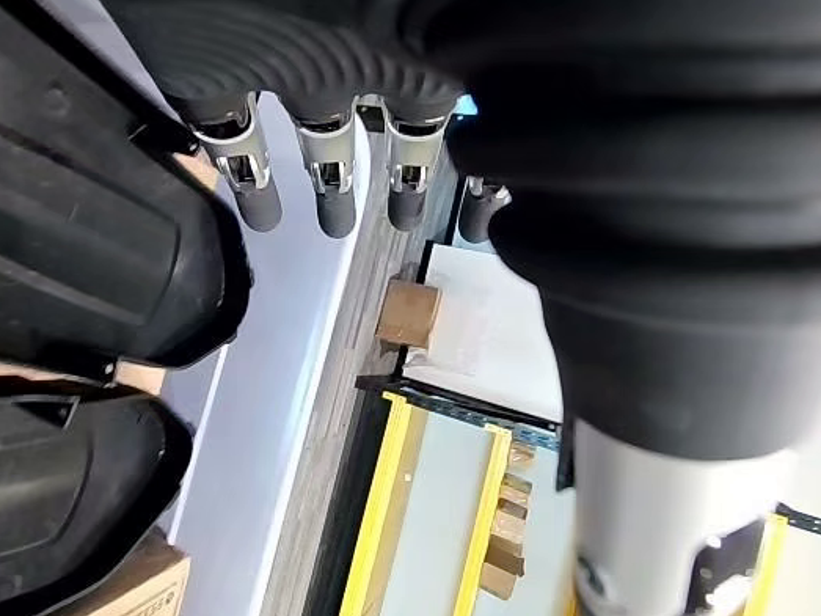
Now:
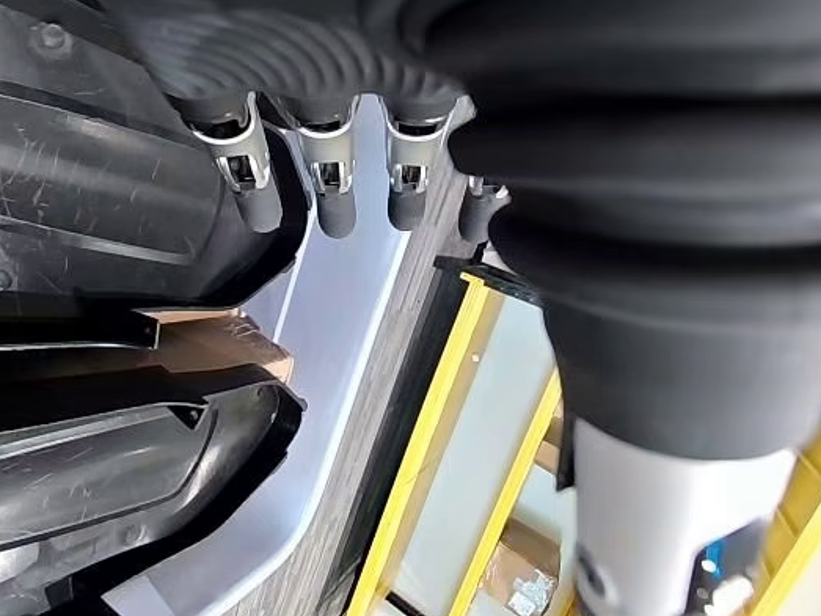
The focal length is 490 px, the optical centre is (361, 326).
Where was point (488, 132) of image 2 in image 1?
on the gripper
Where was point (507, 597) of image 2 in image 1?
out of view
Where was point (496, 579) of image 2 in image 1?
out of view
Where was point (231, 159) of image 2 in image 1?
on the gripper
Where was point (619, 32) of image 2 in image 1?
on the gripper
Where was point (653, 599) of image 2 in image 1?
on the gripper
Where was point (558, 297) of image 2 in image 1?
on the gripper
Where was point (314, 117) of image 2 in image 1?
on the gripper
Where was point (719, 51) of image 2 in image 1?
on the gripper
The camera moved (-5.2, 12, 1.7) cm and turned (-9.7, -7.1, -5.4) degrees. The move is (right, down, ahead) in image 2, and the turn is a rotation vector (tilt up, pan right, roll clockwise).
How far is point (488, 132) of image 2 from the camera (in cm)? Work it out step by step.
Match in image 1: it moves with the camera, so can't triangulate
Estimated depth ≈ 6.2 cm
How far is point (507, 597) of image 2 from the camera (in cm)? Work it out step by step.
Match in image 1: out of view, so can't triangulate
Estimated depth ≈ 132.3 cm
